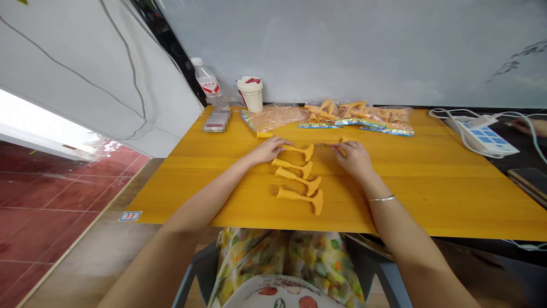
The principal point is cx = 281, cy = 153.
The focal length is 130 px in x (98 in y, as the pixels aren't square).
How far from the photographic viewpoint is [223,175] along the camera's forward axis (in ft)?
0.988

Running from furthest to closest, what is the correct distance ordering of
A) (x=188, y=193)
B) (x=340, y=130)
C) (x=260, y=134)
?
(x=340, y=130)
(x=260, y=134)
(x=188, y=193)

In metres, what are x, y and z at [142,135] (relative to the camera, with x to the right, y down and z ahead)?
(-0.967, -0.162, 0.937)

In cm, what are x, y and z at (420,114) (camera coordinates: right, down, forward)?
(58.2, -21.2, 56.6)

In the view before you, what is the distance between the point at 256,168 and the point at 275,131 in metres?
0.211

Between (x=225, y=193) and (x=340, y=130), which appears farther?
(x=340, y=130)

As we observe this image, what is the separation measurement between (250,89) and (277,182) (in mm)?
412

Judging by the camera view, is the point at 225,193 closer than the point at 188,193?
Yes

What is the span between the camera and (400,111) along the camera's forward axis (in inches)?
20.96

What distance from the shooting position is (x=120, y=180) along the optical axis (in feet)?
4.431

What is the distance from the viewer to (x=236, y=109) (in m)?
0.595

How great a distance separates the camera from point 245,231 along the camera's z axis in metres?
0.453

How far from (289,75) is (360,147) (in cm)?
53.3

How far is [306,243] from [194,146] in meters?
0.560

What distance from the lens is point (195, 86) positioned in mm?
527

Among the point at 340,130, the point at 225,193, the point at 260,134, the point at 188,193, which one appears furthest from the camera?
the point at 340,130

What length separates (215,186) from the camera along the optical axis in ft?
0.946

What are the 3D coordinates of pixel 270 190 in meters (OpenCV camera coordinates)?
(-0.028, 0.126, 0.345)

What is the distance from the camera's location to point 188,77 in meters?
0.489

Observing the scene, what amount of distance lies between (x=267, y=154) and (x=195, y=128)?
35.8 centimetres

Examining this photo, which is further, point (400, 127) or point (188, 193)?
point (400, 127)

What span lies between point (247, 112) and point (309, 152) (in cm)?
33.8

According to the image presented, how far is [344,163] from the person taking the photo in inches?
13.31
